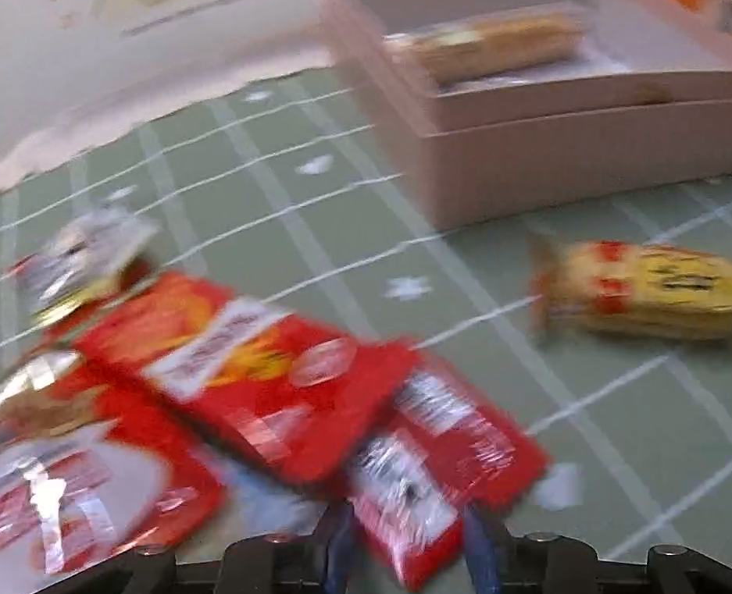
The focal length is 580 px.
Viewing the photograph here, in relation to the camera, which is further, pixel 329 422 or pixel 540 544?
pixel 329 422

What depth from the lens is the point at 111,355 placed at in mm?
202

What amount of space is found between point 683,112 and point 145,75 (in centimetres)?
33.5

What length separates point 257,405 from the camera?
0.597ft

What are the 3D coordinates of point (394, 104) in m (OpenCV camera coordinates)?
(0.012, -0.088, 0.256)

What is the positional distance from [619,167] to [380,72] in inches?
4.78

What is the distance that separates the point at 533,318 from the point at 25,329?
0.230 m

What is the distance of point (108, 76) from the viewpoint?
361mm

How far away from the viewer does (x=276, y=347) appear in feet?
0.659

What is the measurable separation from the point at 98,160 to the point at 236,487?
0.840 feet

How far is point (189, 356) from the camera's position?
0.660ft

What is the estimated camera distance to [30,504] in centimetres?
15.2

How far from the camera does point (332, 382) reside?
188 mm

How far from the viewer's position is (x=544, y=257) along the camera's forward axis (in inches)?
9.53

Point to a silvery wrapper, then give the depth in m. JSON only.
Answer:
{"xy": [88, 262], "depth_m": 0.256}

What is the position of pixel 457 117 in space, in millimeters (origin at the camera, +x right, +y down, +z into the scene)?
(34, -70, 218)

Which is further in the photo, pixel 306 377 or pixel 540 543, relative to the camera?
pixel 306 377

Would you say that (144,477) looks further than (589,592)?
Yes
